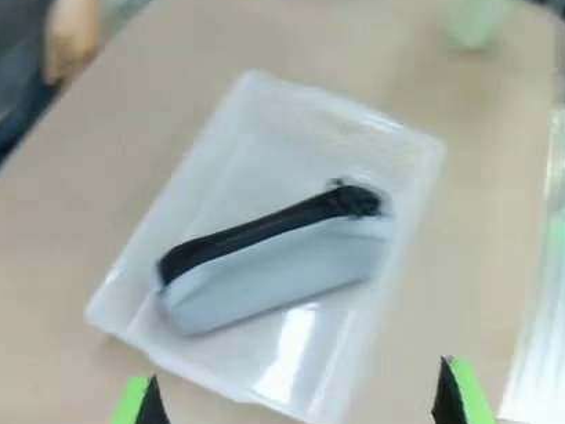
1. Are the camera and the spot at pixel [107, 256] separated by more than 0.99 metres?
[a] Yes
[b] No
[b] No
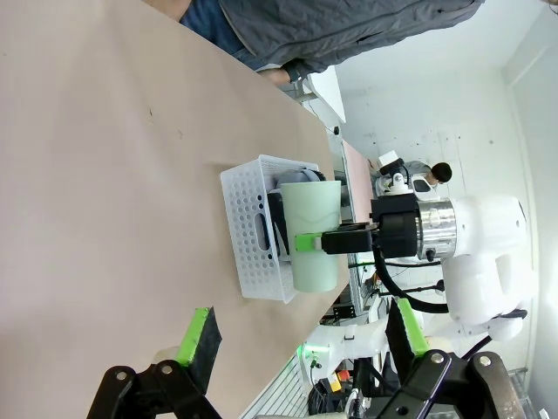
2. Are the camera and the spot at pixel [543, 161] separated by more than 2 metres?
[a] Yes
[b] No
[a] Yes
